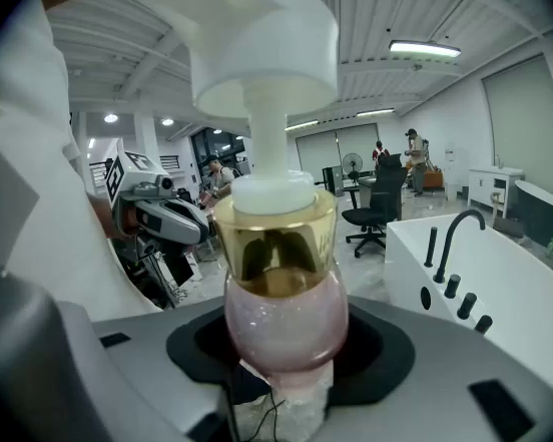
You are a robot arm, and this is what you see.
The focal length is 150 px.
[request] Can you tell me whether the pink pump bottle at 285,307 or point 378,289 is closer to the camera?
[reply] The pink pump bottle at 285,307.
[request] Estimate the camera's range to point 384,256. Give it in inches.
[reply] Approximately 57 in.
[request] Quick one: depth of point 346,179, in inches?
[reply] Approximately 219 in.
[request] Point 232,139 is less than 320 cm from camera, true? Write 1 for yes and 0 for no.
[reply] 0
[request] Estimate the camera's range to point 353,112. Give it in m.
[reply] Approximately 4.36 m.
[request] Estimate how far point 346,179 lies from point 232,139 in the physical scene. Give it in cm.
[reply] Approximately 555 cm.
